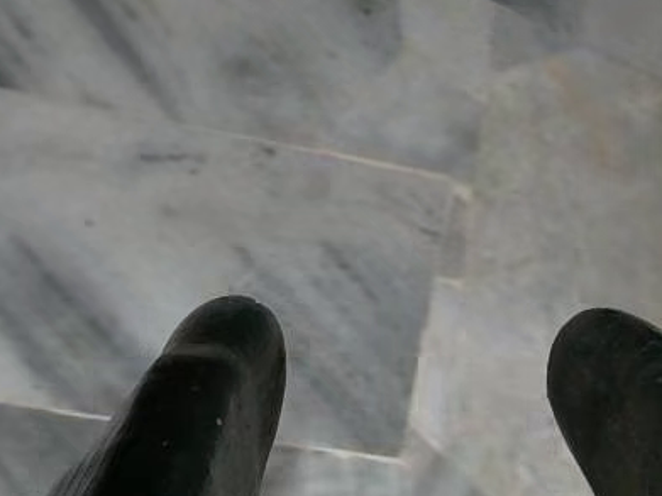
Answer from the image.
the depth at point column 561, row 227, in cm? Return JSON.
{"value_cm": 81.3}
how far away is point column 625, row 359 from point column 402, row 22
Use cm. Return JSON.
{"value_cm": 84.4}
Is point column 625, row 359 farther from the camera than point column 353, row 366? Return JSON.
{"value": false}
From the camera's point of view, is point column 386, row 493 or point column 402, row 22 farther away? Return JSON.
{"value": "point column 402, row 22"}
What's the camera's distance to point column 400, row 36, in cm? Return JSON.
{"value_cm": 86.3}
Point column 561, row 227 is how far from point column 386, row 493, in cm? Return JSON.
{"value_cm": 37.4}
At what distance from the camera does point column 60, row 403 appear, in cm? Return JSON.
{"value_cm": 65.8}
